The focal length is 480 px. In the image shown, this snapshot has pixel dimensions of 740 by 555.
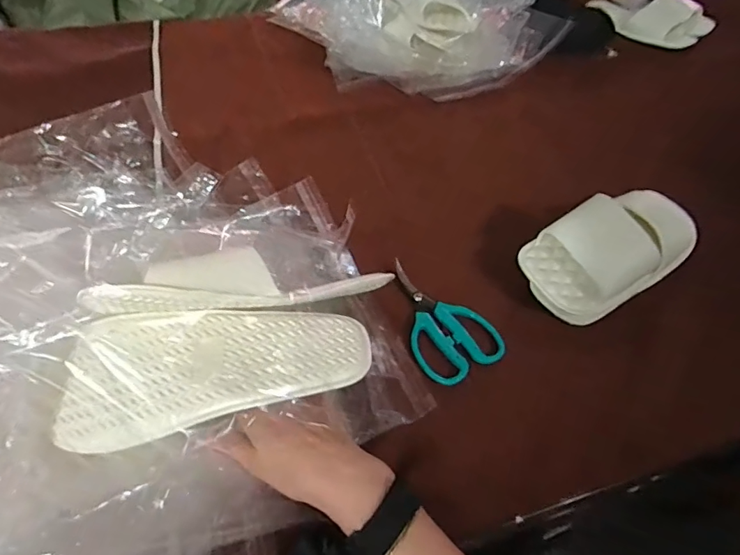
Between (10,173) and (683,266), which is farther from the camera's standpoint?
(683,266)

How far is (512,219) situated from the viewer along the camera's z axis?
0.609m

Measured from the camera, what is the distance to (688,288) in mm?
526

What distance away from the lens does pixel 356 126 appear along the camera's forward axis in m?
0.726

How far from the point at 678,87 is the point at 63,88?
103.6 cm

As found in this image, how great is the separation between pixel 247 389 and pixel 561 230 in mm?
359

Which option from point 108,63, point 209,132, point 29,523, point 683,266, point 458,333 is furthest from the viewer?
point 108,63

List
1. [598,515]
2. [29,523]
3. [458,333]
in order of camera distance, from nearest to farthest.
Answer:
[29,523], [458,333], [598,515]

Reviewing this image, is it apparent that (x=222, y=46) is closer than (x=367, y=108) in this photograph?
No

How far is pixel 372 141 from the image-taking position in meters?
0.707

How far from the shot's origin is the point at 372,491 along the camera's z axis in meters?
0.332

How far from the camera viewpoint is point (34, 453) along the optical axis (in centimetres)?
36.5

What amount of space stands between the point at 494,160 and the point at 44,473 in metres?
0.621

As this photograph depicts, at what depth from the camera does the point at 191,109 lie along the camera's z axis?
71.9 cm

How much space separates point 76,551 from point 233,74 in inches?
27.13

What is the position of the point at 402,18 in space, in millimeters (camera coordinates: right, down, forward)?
(59, -460, 848)

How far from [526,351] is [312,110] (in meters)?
0.488

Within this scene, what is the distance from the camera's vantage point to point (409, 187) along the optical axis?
0.656 metres

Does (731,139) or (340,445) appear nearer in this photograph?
(340,445)

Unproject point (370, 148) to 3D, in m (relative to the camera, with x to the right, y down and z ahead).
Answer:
(0.002, -0.189, 0.698)

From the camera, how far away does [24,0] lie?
1552mm

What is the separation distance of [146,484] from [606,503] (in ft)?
2.983

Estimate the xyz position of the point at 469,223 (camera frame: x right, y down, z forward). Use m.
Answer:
(0.130, -0.070, 0.618)
